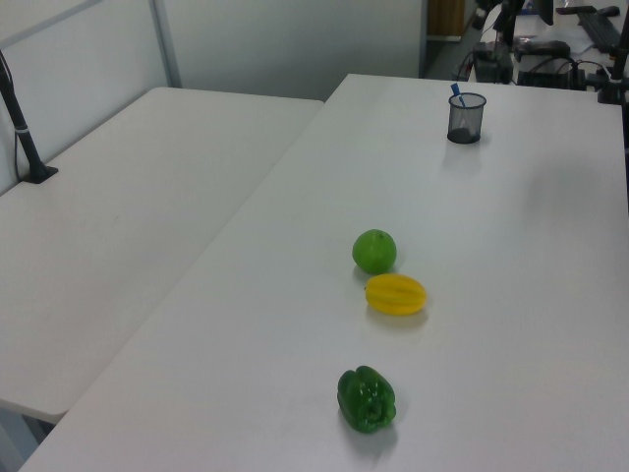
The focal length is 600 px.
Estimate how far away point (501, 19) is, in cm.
122.7
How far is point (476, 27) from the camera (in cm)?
117.1
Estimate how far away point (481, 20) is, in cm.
115.6
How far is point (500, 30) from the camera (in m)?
1.233
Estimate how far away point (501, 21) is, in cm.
122.8
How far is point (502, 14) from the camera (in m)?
1.224
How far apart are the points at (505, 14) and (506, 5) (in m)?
0.017
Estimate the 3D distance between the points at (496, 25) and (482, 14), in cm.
10.2
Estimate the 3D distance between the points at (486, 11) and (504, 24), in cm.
9.9
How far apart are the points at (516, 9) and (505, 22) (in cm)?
3.4
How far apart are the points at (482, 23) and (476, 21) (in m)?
0.012
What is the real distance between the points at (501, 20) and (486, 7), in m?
0.113
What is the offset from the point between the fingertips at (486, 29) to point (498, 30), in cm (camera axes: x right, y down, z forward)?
3.3, -0.6, 2.9
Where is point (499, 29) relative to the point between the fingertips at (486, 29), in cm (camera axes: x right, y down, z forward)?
3.4, -0.7, 2.7
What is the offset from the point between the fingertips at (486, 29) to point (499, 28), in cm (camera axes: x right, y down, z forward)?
3.4, -1.1, 2.6
